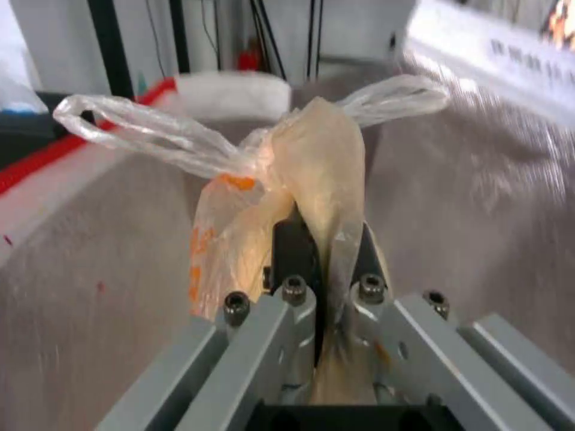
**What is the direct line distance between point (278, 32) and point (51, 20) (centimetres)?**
About 232.6 cm.

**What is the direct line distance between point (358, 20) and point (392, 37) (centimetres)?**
About 35.9 cm.

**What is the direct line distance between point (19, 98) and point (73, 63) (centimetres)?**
About 18.7 cm.

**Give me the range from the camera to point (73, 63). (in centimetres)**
Point (73, 63) sits about 70.7 cm away.

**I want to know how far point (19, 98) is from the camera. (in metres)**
It's 0.557 m away.

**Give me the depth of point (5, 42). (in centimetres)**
The camera is 51.0 cm from point (5, 42).

